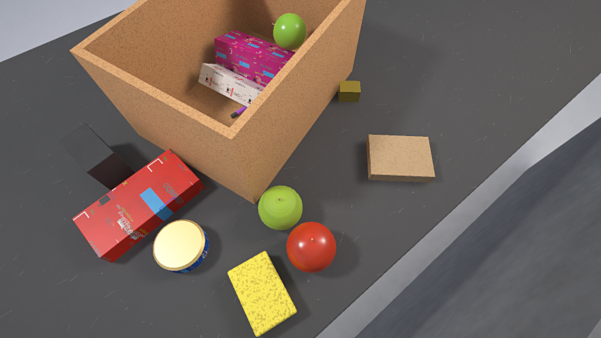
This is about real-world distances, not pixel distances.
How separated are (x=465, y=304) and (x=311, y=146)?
0.426m

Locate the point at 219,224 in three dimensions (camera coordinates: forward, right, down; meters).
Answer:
(0.555, -0.147, 0.102)

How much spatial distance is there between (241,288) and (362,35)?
665mm

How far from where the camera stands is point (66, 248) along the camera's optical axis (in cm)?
53.5

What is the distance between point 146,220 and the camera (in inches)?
20.41

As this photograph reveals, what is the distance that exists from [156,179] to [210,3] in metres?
0.376

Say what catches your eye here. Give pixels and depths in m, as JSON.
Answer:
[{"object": "can", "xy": [180, 246], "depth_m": 0.502}, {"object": "box", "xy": [96, 157], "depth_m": 0.528}, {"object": "block", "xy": [349, 91], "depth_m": 0.660}]

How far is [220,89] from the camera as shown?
646 millimetres

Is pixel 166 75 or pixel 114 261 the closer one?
pixel 114 261

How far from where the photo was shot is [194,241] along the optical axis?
1.660 ft

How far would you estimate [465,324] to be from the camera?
50.0 cm

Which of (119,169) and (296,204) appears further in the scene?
(119,169)

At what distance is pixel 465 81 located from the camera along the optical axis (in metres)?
0.718

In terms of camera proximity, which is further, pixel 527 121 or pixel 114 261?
pixel 527 121

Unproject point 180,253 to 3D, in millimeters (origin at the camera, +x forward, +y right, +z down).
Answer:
(497, -194, 137)

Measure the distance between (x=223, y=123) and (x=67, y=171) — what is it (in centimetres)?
31.8

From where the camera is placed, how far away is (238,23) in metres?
0.736

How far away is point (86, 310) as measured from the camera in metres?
0.489
